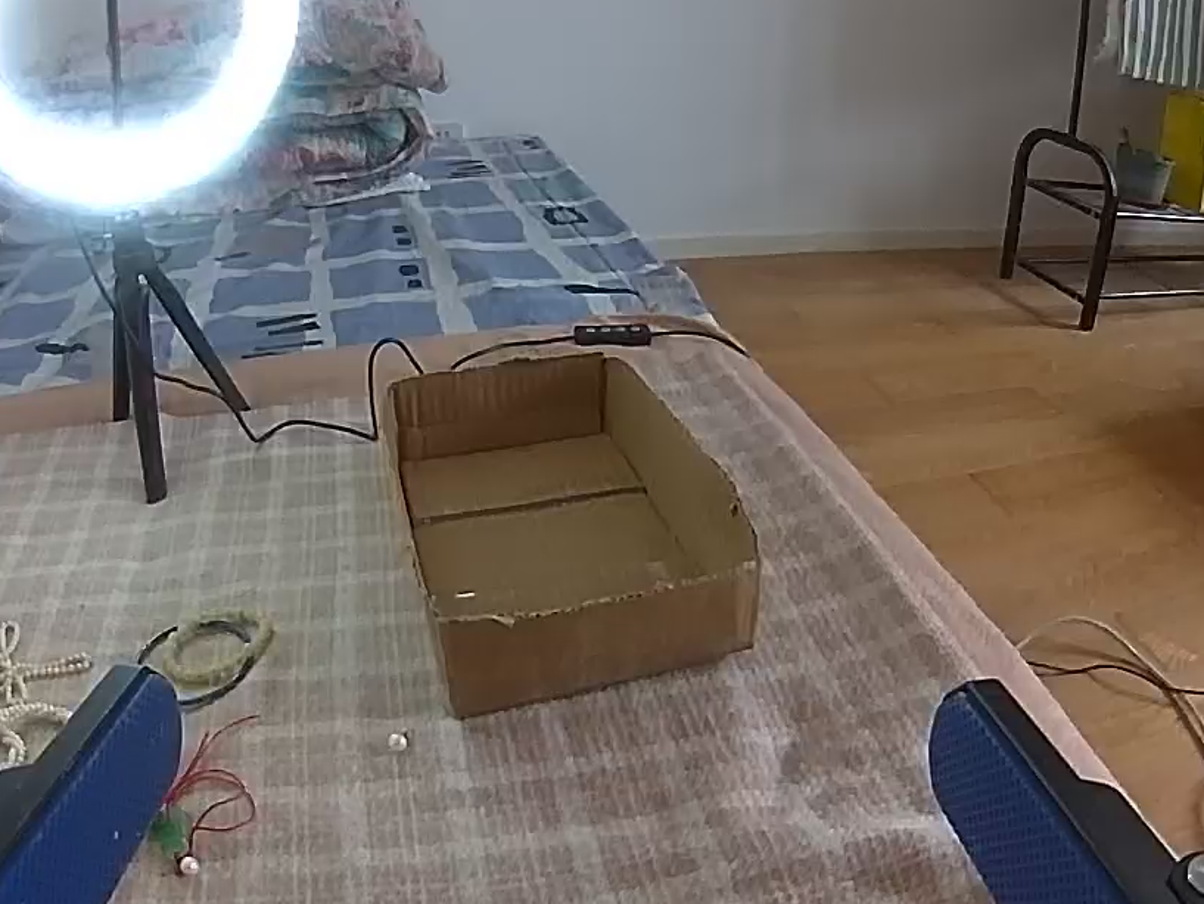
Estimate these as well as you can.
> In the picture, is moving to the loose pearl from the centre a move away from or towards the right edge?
away from
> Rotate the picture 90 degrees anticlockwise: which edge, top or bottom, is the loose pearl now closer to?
bottom
